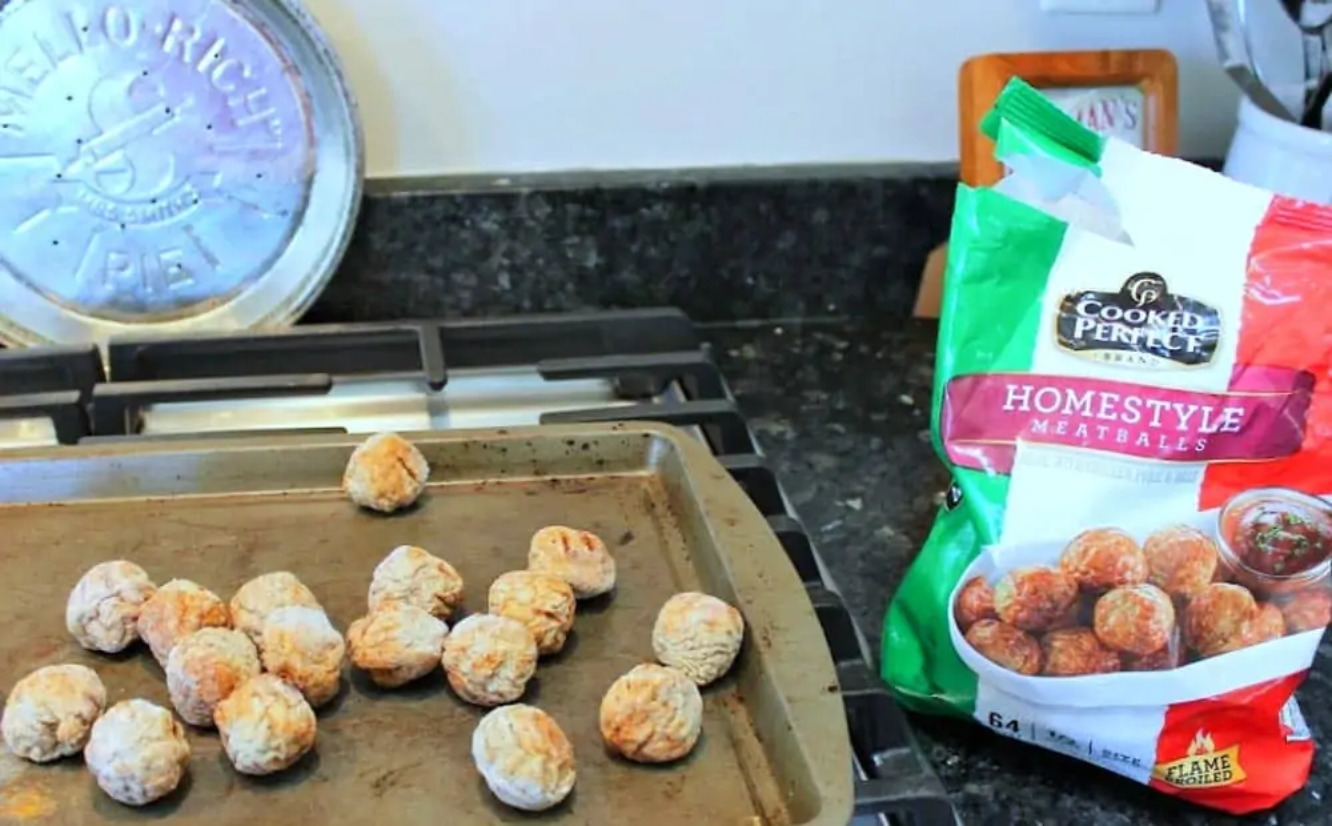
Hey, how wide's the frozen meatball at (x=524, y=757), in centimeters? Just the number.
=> 3.2
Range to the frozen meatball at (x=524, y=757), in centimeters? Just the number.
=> 57.0
